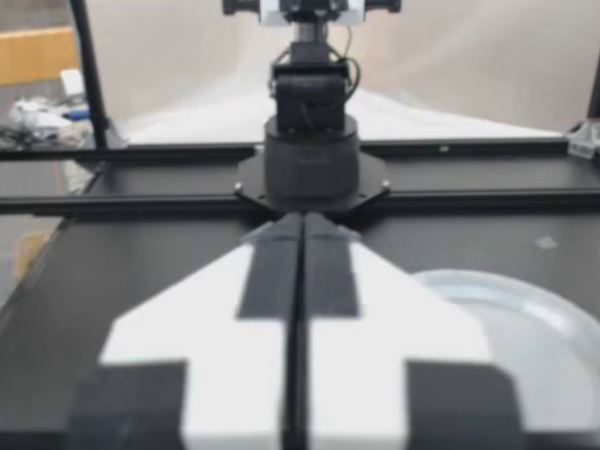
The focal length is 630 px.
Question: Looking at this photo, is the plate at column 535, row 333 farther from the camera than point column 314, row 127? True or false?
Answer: False

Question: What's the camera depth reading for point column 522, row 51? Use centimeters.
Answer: 95.4

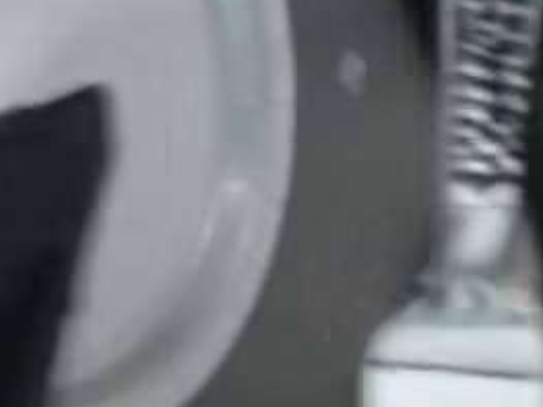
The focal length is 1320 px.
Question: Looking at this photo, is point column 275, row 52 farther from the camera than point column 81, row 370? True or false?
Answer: True

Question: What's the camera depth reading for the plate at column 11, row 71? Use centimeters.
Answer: 43.8

